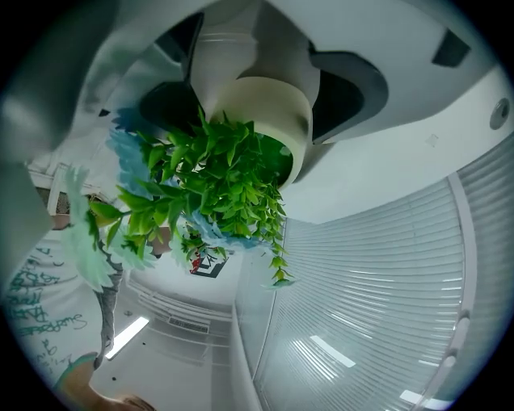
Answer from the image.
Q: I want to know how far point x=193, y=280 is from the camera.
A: Somewhere near 2.61 metres.
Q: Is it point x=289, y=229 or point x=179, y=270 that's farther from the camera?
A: Farther: point x=179, y=270
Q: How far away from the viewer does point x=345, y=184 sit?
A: Estimated at 0.25 metres.
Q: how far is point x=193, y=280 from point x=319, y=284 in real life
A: My estimate is 3.20 metres.
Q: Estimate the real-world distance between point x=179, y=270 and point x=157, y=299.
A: About 0.98 metres apart.
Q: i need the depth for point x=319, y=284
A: I'd estimate 0.54 metres.
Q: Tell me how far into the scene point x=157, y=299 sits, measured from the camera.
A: It's about 2.06 metres away.
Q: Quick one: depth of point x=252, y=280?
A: That's 1.66 metres.
